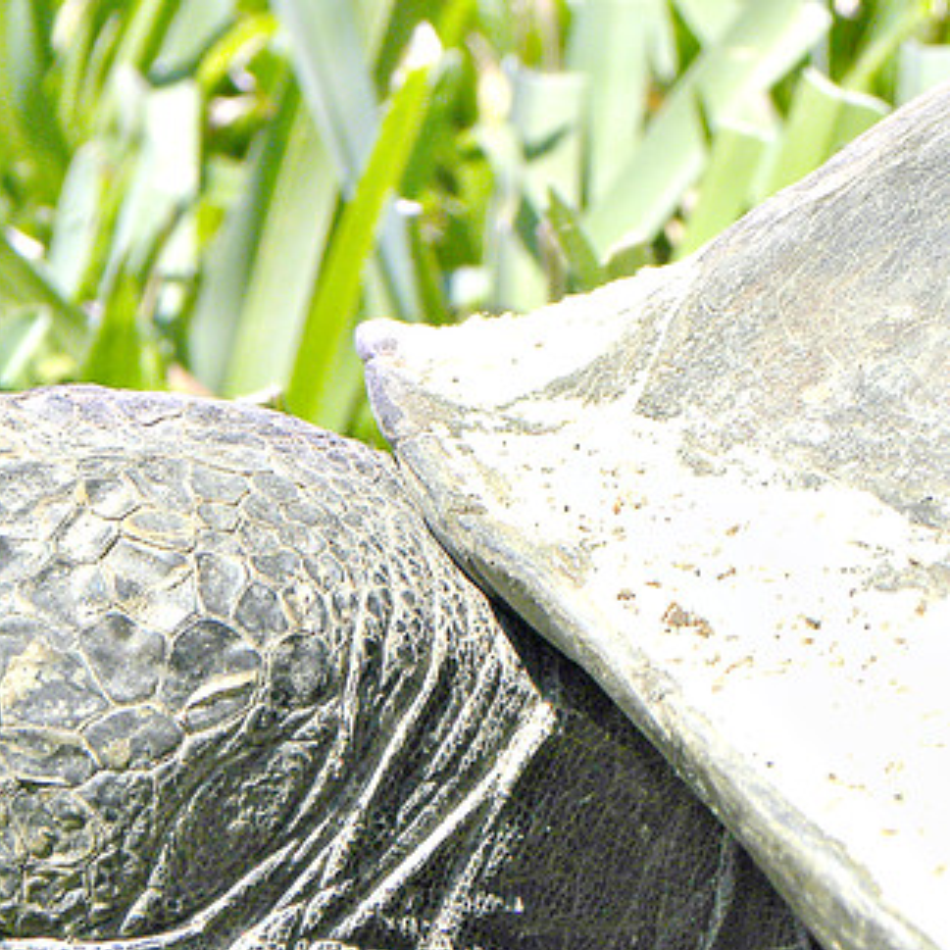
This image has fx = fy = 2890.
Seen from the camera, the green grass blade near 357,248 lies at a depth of 8.5in.
